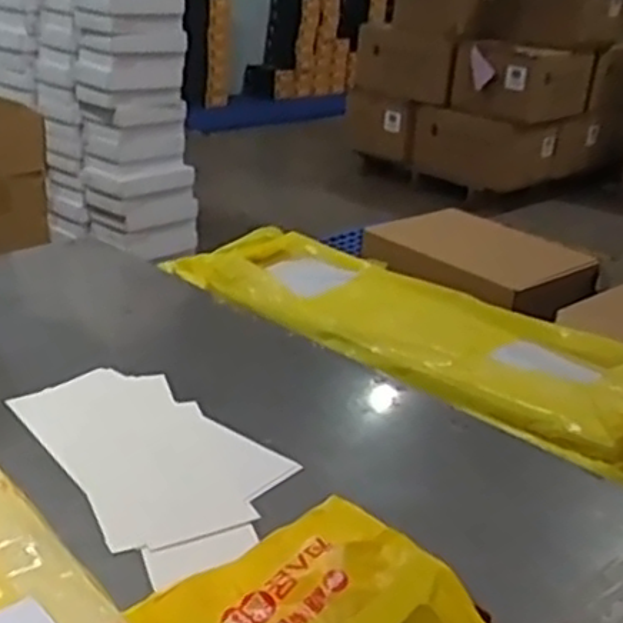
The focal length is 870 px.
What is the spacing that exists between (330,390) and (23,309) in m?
0.52

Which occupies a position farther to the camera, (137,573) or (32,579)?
(137,573)

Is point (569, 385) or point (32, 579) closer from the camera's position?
point (32, 579)

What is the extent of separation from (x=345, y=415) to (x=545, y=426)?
0.851 ft

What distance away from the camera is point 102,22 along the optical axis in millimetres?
2744

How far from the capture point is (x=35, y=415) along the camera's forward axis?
3.533 feet

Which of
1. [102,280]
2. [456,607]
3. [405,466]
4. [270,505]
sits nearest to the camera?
[456,607]

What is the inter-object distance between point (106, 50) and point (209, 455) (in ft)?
6.72

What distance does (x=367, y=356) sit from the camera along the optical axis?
4.133 ft

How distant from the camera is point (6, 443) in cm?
99.2

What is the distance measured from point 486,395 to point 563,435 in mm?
116

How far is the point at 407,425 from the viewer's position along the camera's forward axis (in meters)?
1.10

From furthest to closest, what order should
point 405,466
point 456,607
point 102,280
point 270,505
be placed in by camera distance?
point 102,280
point 405,466
point 270,505
point 456,607

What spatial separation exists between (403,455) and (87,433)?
39.3 cm

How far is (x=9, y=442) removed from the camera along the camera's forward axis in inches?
39.07

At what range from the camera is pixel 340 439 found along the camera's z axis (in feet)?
3.71

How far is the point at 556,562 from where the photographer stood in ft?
2.92

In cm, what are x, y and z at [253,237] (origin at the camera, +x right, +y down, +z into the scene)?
(-11.0, -14.0, 166.5)

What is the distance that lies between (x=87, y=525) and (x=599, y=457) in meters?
0.61

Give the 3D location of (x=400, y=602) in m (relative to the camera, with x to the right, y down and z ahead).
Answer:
(0.068, 0.221, 0.651)

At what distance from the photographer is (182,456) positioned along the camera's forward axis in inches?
40.48

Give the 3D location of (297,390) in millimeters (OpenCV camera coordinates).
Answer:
(-19, 110, 1197)

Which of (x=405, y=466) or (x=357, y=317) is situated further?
(x=357, y=317)
